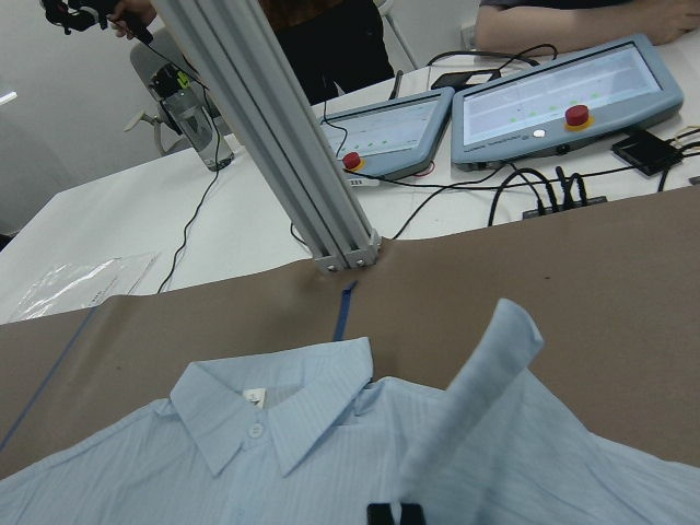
How much distance separates the camera from pixel (409,275)? Report lengths in cm. 48.5 cm
Pixel (533,51) closer than 180 cm to the lens? (yes/no) yes
What's the range from the camera to pixel (526,428)? Report lengths in cm. 27.8 cm
